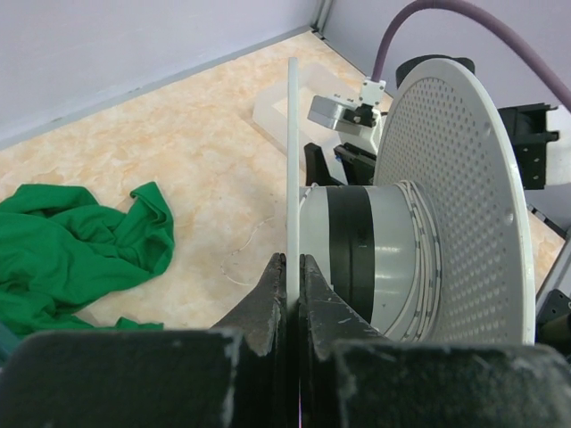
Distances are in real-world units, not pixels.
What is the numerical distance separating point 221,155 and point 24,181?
10.99 inches

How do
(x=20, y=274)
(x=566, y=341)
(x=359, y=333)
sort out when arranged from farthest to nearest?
(x=566, y=341), (x=20, y=274), (x=359, y=333)

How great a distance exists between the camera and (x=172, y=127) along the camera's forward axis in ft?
2.114

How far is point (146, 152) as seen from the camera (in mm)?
606

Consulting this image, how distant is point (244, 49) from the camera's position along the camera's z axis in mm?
807

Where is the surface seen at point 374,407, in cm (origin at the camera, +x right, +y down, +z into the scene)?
(0.7, 1.5, 3.0)

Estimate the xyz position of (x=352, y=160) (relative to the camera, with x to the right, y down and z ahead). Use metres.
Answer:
(0.065, -0.051, 0.367)

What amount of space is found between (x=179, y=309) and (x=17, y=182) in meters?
0.288

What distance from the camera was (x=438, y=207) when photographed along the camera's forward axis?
0.151 meters

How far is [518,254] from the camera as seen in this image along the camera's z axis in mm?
102

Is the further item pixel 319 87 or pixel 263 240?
pixel 319 87

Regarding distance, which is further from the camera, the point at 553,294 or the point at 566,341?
the point at 553,294

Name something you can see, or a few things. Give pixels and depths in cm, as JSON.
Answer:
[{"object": "flat whitish tray", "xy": [276, 111], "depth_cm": 72.1}, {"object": "crumpled green cloth", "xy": [62, 251], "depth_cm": 44.1}]

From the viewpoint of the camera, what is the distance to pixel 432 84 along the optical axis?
15.7 centimetres

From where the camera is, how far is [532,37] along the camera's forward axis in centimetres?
66.3

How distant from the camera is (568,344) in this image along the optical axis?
528 mm

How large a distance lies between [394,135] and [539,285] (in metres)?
0.607

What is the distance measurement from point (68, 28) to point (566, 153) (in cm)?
62.2
